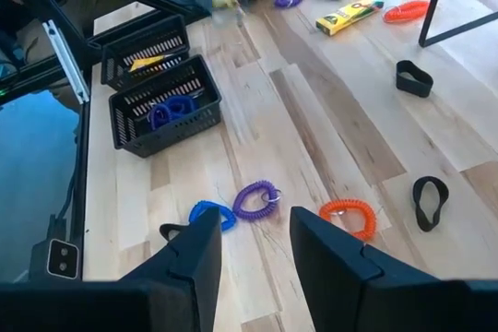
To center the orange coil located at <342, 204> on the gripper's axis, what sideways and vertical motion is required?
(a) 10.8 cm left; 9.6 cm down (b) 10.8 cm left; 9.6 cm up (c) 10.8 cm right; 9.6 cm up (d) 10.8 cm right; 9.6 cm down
d
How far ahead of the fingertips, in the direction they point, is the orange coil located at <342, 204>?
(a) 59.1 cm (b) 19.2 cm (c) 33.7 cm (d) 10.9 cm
b
